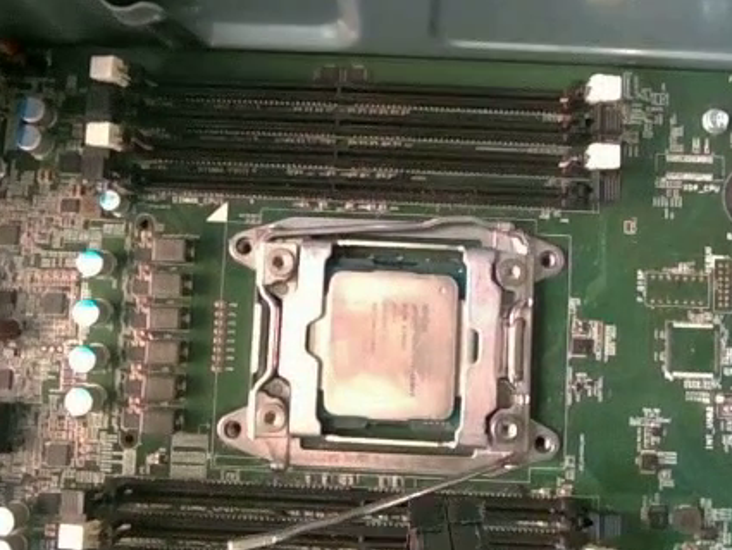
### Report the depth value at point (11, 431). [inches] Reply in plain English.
About 8.4 in.

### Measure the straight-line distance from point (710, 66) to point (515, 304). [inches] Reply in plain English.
Around 3.9 in.

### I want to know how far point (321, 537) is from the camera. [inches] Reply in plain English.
8.0 in, roughly.

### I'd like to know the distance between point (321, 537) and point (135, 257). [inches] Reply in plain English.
Around 4.0 in, point to point.

